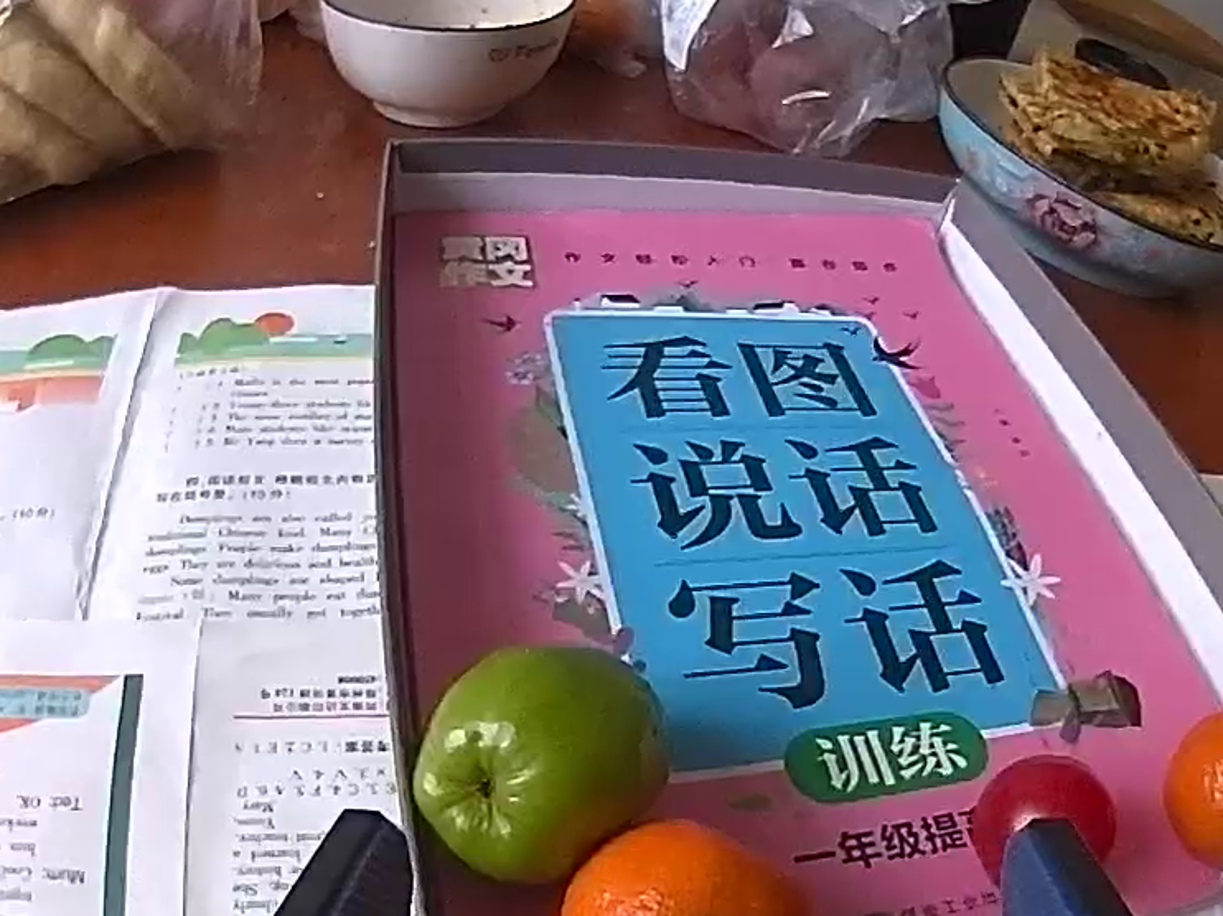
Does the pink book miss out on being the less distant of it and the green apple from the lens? yes
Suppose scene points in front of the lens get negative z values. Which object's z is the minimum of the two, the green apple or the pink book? the pink book
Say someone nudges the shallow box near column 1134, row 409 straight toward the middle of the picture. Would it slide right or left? left
